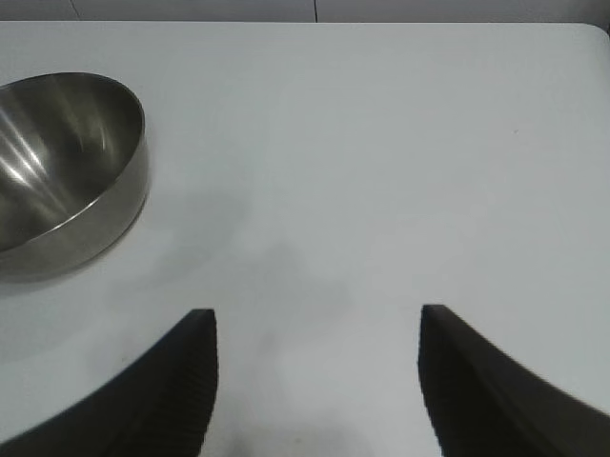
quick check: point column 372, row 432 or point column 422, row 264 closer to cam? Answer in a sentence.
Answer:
I'd say point column 372, row 432.
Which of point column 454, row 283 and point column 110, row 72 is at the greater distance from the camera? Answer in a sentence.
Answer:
I think point column 110, row 72.
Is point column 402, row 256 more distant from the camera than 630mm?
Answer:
No.
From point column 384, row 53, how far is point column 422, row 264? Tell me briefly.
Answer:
Somewhere around 286mm.
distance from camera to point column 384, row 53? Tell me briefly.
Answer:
About 535mm.
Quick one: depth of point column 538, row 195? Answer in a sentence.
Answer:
That's 380mm.
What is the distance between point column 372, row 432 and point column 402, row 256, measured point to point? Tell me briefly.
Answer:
Best guess: 124mm.
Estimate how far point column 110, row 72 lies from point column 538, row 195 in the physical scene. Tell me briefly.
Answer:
~446mm
